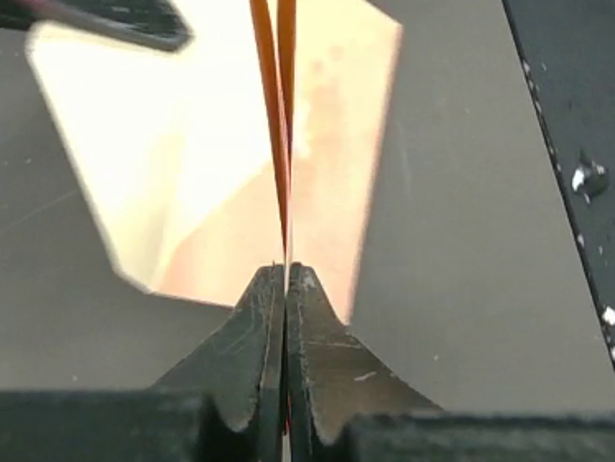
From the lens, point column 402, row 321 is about 33.2 cm away.
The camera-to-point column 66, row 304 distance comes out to 37.6 cm.
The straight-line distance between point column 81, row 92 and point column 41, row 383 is 21.3 cm.
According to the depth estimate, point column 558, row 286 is 31.8 cm from the camera.
